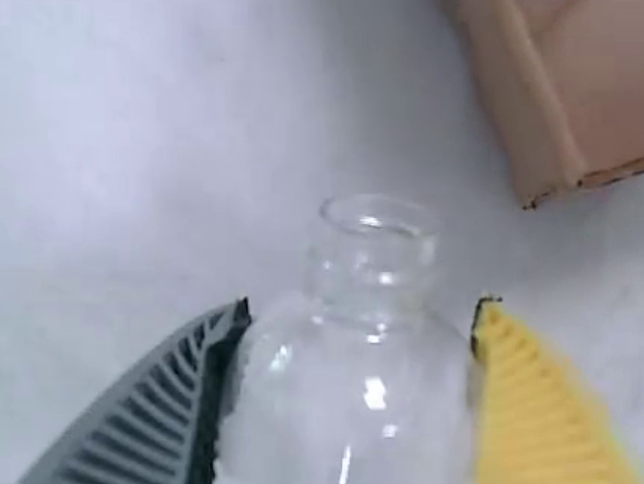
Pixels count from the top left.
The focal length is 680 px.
depth of pixel (108, 328)
Roughly is fine. Tell me briefly.
=> Approximately 8 inches.
How much distance lies between pixel (108, 328) and pixel (410, 161), point to point? Roughly is fine. Tell me briefly.
=> Looks like 4 inches.
Which of these is closer to the viewer: pixel (595, 363) or pixel (77, 176)? Answer in a sentence.
=> That's pixel (595, 363).
What depth does the camera see pixel (359, 143) at? Roughly is fine. Answer in a sentence.
=> I'd say 8 inches.
quick q: pixel (410, 161) under 18 inches from the cam?
=> yes
